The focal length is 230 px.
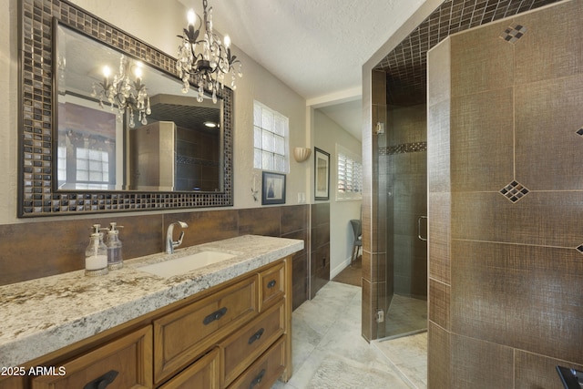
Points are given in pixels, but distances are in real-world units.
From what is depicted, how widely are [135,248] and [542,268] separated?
76.8 inches

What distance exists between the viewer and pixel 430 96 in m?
1.29

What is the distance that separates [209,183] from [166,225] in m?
0.41

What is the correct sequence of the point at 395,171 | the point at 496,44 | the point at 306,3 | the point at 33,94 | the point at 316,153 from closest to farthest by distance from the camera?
the point at 33,94, the point at 496,44, the point at 306,3, the point at 395,171, the point at 316,153

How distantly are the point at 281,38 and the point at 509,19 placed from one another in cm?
136

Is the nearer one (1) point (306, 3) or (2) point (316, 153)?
(1) point (306, 3)

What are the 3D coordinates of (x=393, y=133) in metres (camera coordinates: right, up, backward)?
(1.16, 0.69, -2.58)

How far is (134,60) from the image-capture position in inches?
47.2

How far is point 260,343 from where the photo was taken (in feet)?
4.33

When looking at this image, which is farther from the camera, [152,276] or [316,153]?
[316,153]

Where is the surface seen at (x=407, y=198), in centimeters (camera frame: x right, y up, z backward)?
(139, -4, -272)

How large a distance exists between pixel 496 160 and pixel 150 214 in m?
1.78

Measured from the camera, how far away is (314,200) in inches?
117

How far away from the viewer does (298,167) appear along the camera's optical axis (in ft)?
8.93

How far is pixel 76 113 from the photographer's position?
39.4 inches

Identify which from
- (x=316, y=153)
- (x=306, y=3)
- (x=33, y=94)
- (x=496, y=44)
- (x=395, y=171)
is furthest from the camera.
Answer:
(x=316, y=153)

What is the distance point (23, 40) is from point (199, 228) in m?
1.12

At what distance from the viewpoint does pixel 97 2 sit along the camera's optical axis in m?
1.07

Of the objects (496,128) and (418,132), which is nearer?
(496,128)

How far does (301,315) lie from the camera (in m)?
2.45

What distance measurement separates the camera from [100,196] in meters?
1.06

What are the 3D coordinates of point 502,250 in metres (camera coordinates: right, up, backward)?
(1.00, -0.27, -1.09)

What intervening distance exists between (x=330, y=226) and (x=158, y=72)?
2803 mm
